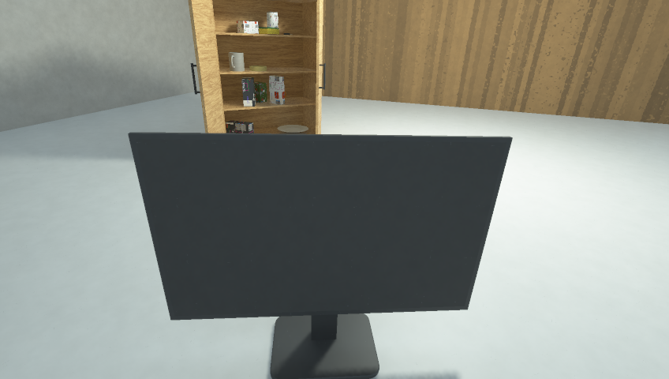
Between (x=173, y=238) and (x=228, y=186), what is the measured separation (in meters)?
0.143

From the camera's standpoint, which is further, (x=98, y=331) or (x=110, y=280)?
(x=110, y=280)

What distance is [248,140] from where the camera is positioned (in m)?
0.521

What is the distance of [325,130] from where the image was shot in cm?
239.2

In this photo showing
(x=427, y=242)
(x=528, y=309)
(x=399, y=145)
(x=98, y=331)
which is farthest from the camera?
(x=528, y=309)

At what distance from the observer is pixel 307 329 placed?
0.751 m

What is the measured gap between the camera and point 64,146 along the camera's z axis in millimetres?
1884

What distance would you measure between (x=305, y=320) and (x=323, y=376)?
14.8 centimetres

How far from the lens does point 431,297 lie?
0.687 m

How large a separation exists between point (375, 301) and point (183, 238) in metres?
0.390

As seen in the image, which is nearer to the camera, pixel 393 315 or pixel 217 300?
pixel 217 300

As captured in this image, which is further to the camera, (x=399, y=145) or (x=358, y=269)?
(x=358, y=269)

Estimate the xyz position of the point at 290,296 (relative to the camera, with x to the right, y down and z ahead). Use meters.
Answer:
(-0.086, 0.211, 0.657)

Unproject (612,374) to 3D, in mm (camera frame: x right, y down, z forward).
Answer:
(572, 381, 684)

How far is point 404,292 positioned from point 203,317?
40.6 cm

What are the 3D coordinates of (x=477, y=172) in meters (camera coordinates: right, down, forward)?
(0.248, -0.029, 0.575)

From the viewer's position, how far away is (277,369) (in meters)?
0.660

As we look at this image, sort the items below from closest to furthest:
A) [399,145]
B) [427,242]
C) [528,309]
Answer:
[399,145], [427,242], [528,309]

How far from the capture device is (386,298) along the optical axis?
2.228ft

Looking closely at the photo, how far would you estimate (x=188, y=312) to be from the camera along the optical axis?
2.142 ft

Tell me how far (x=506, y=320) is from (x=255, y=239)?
2.103 feet

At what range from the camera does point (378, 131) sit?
242.1 cm

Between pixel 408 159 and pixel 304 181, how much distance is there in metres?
0.177
